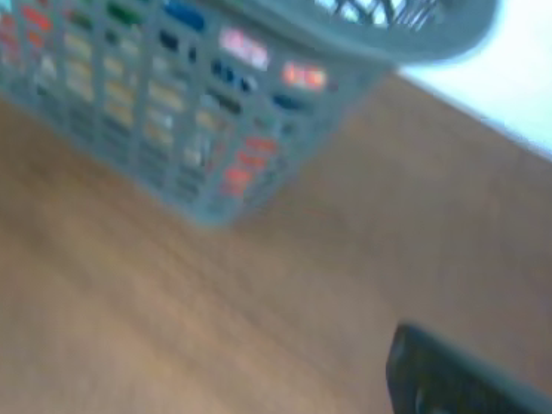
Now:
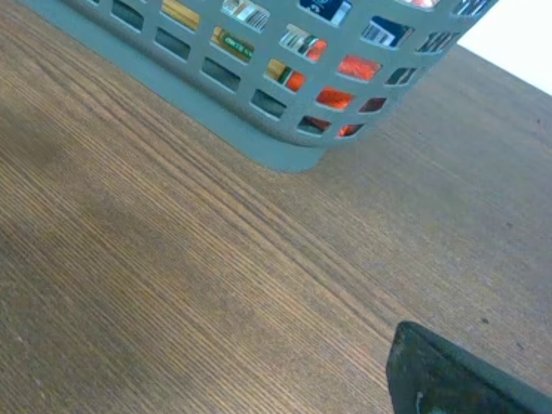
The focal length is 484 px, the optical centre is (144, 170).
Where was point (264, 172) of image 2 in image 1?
[193, 228]
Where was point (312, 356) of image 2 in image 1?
[213, 364]
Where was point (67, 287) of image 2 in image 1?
[57, 336]
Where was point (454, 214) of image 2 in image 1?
[339, 239]
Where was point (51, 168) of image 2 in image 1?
[41, 250]
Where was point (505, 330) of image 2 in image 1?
[355, 329]
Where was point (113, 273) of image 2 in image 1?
[85, 323]
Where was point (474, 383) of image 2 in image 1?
on the gripper
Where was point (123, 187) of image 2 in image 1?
[91, 258]
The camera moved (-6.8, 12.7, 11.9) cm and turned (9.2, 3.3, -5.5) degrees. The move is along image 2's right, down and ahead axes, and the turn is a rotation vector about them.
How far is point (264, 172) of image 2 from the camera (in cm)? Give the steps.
Same point in image 1: (193, 228)
Lens distortion: small
With the camera's turn undone = (193, 228) rotated by (-9.2, -3.3, 5.5) degrees = (156, 312)
Parallax in y = 312 − 172 = 140 px
Pixels from centre = 312 − 170 = 142 px
Depth = (focal length × move down − pixels from centre × move ahead) ÷ parallax = (484 × 12.7 − 142 × 11.9) ÷ 140 = (6146.8 − 1689.8) ÷ 140 = 4457 ÷ 140 = 31.8 cm
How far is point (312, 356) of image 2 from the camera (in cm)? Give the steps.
Same point in image 1: (213, 364)
Lens distortion: small
With the camera's turn undone = (213, 364) rotated by (-9.2, -3.3, 5.5) degrees = (165, 465)
Parallax in x = 165 − 312 = -147 px
Pixels from centre = 165 − 144 = 21 px
Depth = (focal length × move right − pixels from centre × move ahead) ÷ parallax = (484 × (-6.8) − 21 × 11.9) ÷ (-147) = (-3291.2 − 249.9) ÷ (-147) = -3541.1 ÷ (-147) = 24.1 cm
